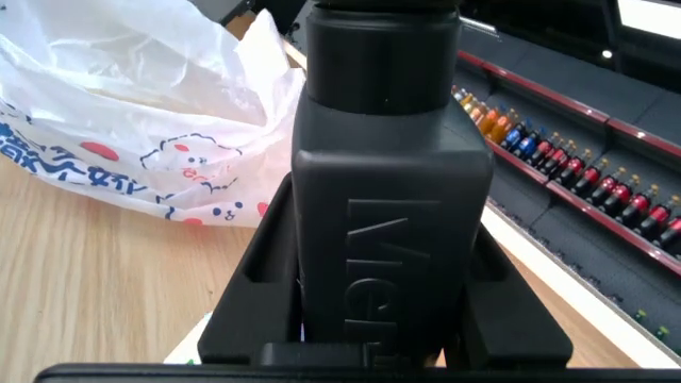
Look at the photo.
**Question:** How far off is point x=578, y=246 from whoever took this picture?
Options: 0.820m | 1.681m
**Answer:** 1.681m

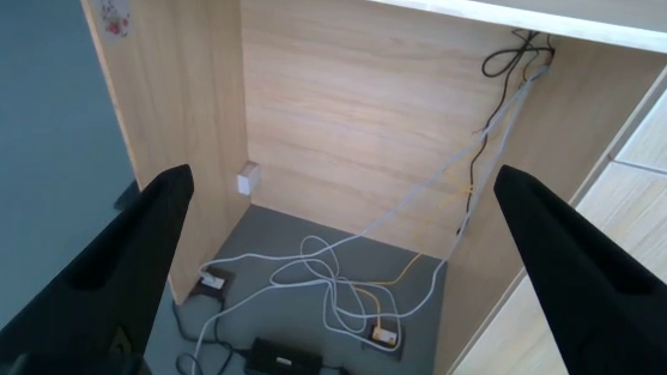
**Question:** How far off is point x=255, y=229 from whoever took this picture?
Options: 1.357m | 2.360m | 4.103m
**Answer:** 1.357m

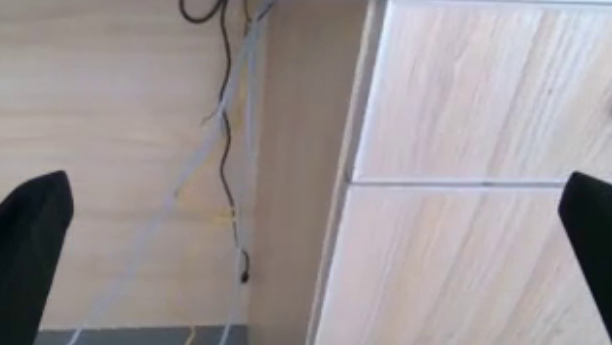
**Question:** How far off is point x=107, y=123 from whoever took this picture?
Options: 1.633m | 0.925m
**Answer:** 0.925m

